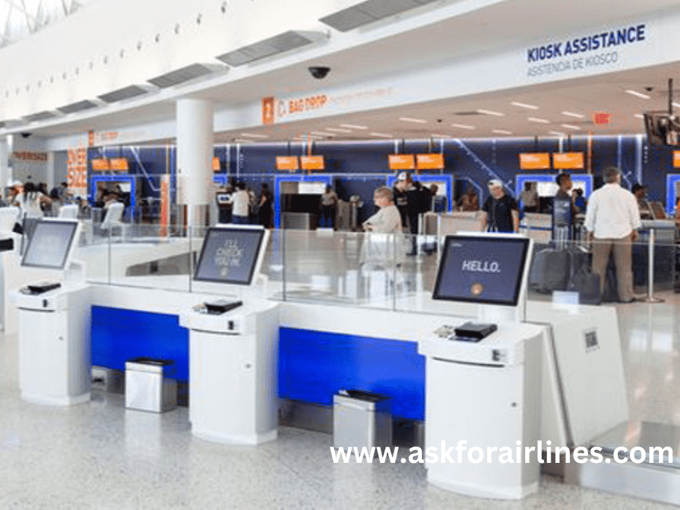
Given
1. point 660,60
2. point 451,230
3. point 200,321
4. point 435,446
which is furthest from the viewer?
point 451,230

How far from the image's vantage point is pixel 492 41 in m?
13.2

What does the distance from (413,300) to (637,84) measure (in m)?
9.93

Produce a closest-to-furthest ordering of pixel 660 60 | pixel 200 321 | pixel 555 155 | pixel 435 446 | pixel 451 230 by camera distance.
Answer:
pixel 435 446 → pixel 200 321 → pixel 660 60 → pixel 451 230 → pixel 555 155

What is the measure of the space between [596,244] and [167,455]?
2.81 meters

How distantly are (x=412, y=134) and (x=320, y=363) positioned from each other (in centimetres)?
2184

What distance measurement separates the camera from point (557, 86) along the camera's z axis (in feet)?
44.1

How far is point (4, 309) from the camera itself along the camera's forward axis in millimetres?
10932

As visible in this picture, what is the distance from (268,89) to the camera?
18973 millimetres

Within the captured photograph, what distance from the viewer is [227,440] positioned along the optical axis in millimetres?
5869

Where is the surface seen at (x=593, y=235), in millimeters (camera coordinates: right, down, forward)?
(3167, -238, 11937)

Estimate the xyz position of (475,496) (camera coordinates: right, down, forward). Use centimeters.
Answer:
(68, 122, 480)

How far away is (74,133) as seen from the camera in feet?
113

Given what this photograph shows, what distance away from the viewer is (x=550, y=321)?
5.23m

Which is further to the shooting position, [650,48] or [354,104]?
[354,104]

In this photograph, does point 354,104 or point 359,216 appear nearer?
point 354,104

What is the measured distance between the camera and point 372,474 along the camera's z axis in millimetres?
5253

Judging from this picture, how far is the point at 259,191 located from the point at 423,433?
97.2 feet

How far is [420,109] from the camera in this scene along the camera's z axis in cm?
1784

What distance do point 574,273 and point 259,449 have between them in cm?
214

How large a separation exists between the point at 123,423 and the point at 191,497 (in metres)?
1.79

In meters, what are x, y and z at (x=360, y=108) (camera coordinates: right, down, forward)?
(0.38, -2.69, 17.50)
